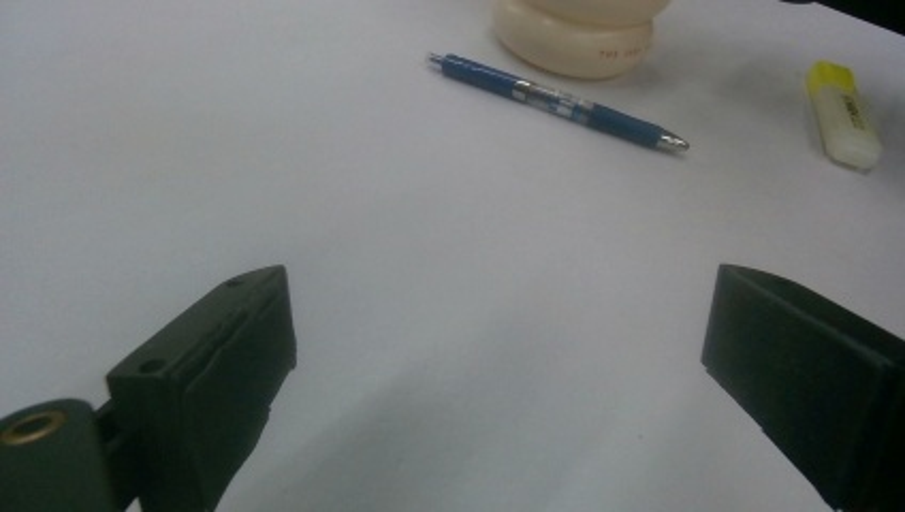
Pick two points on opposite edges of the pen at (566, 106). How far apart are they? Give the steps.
Actual size ~ 14.8 cm
Edge pixels: (430, 58), (688, 149)
Size in the image = sqrt((688 - 430)**2 + (149 - 58)**2) = 274 px
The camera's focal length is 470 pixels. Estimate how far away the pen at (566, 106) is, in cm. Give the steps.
Depth = focal length * actual size / size in the image = 470 * 14.8 / 274 = 25.4 cm
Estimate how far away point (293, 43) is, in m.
0.261
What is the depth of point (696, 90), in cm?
30.1
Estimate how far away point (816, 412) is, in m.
0.069
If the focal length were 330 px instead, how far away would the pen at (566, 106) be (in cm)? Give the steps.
Depth = focal length * actual size / size in the image = 330 * 14.8 / 274 = 17.8 cm
